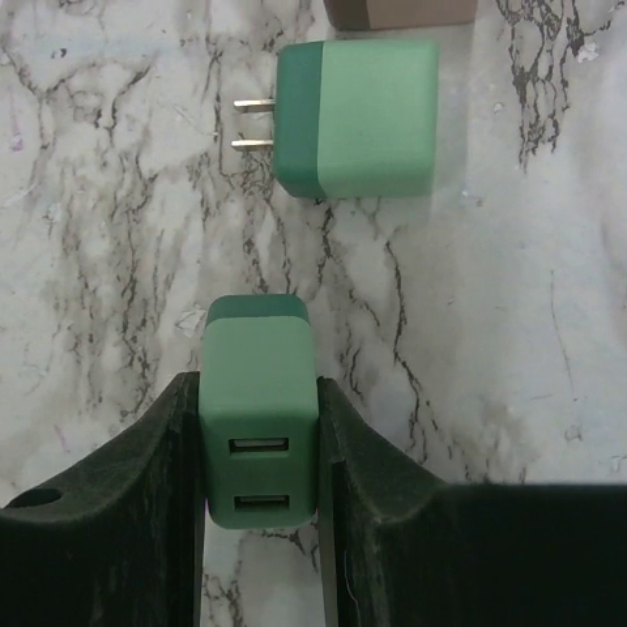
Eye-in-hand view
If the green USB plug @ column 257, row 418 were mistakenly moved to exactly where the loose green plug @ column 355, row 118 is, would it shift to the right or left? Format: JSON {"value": "right"}
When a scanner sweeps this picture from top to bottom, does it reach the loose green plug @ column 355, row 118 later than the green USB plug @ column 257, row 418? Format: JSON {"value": "no"}
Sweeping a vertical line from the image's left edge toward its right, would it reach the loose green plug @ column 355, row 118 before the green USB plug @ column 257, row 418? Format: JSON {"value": "no"}
